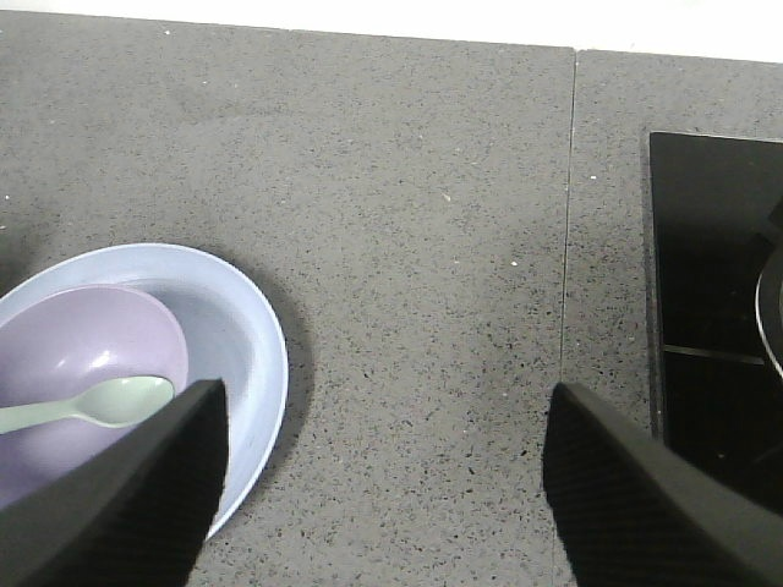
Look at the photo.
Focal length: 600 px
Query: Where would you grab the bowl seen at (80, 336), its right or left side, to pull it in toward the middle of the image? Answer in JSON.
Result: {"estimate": "right"}
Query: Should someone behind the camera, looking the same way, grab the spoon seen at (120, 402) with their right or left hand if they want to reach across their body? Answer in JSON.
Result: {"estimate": "right"}
